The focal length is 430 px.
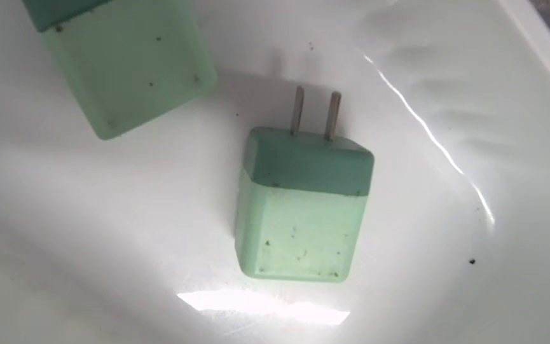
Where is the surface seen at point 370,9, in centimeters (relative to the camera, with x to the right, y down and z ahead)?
(3.2, -5.2, 14.8)

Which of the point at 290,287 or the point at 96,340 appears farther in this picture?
the point at 290,287

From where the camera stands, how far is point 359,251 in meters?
0.179

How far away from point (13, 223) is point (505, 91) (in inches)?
6.45

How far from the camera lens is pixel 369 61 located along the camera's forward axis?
6.32 inches

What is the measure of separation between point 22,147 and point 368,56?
125 mm

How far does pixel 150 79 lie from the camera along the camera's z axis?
12.1 centimetres

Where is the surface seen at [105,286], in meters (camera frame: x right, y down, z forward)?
(-0.064, 0.040, 0.158)

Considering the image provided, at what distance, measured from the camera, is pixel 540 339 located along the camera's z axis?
0.166 m

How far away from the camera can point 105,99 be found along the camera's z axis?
0.394 ft

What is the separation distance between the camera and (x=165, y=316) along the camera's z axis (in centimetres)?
16.6

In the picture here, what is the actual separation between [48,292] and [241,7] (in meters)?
0.115

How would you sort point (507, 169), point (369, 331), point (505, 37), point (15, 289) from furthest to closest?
point (369, 331), point (507, 169), point (15, 289), point (505, 37)

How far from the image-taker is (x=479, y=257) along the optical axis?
194 mm

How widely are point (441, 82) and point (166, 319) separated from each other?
0.133 m

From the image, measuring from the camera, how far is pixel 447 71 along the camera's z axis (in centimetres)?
15.0

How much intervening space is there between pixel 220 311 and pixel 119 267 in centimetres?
4.3

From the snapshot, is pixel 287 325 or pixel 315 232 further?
pixel 287 325

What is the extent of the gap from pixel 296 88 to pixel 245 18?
29mm

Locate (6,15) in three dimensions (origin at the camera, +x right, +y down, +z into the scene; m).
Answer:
(-0.084, -0.046, 0.131)

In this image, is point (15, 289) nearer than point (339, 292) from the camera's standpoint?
Yes

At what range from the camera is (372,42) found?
157 millimetres

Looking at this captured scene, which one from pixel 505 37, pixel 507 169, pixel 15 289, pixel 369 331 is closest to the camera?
pixel 505 37
